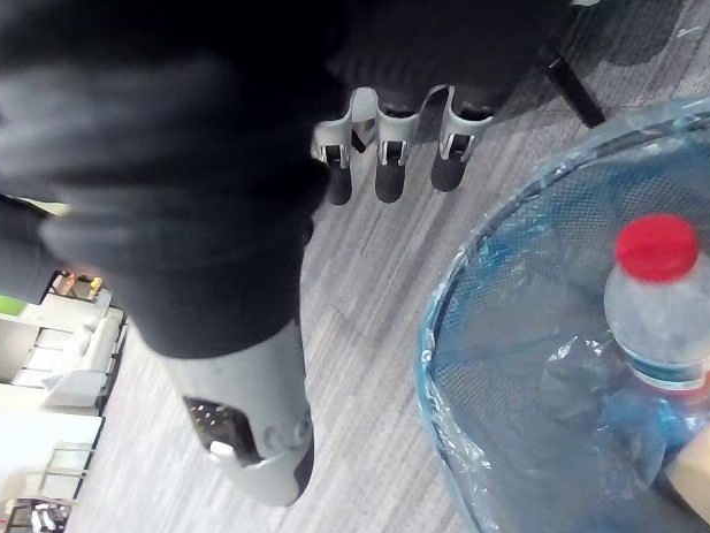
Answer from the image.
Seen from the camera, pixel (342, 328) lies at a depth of 77.0 cm.
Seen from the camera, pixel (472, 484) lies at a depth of 22.2 cm.
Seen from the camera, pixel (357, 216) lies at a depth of 83.3 cm.
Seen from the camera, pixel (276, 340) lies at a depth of 9.5 cm.
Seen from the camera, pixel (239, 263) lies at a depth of 6.0 cm.
